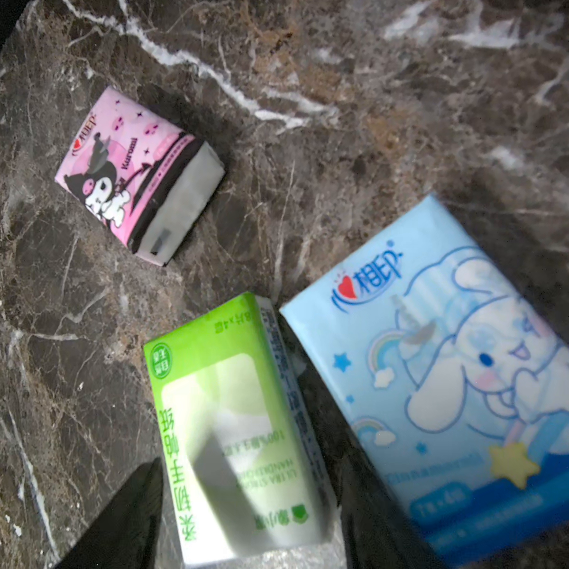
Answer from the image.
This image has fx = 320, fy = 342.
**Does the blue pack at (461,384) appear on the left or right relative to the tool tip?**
I'd say right.

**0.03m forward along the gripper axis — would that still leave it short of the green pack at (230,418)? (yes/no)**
no

